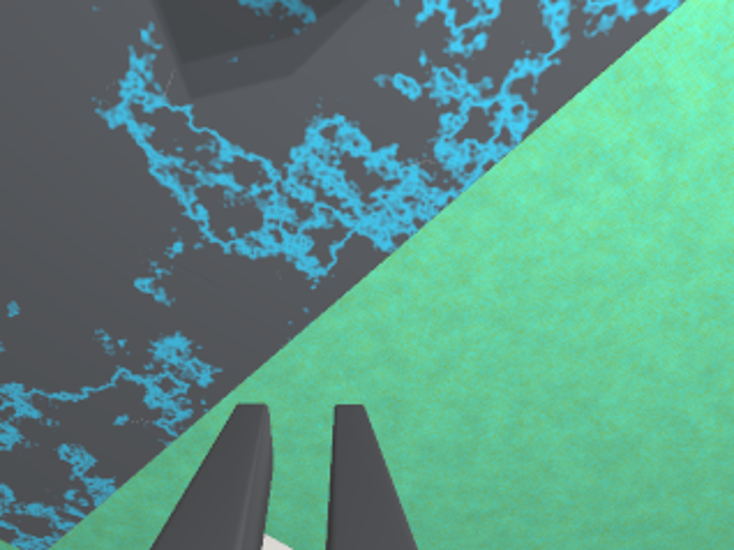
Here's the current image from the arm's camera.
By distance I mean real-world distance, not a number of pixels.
Q: distance between the spot at pixel (54, 447) and the spot at pixel (525, 357)?
Approximately 1.3 m
Determine the additional camera distance of the spot at pixel (148, 541) over the spot at pixel (58, 486).
Approximately 1.6 m
The spot at pixel (54, 447) vs the spot at pixel (529, 467), which is nearer the lens?
The spot at pixel (54, 447)
What is the depth separation between the spot at pixel (525, 357) and the spot at pixel (437, 518), the farther of the two?
Approximately 0.3 m
Camera-to-spot at pixel (633, 511) range?
Approximately 2.0 m
Distance, the spot at pixel (437, 518) to the spot at pixel (529, 467)?
Approximately 0.3 m
